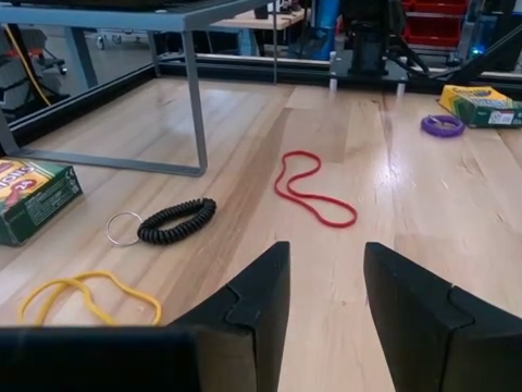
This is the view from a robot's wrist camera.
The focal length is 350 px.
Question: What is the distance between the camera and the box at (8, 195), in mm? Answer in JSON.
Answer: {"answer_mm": 246}

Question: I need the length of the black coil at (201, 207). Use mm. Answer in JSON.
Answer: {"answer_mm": 59}

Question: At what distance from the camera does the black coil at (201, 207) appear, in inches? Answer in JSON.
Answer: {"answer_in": 11.0}

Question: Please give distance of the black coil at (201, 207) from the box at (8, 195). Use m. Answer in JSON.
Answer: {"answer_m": 0.133}

